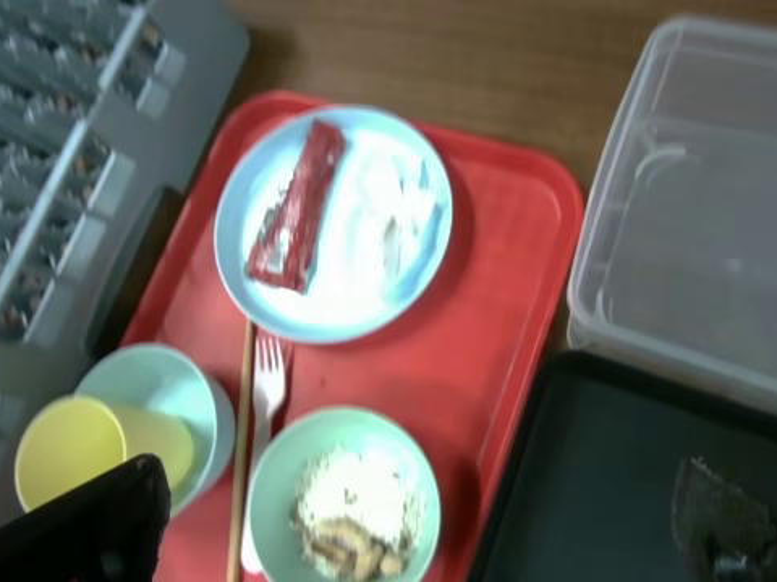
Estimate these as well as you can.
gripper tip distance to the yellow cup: 320 millimeters
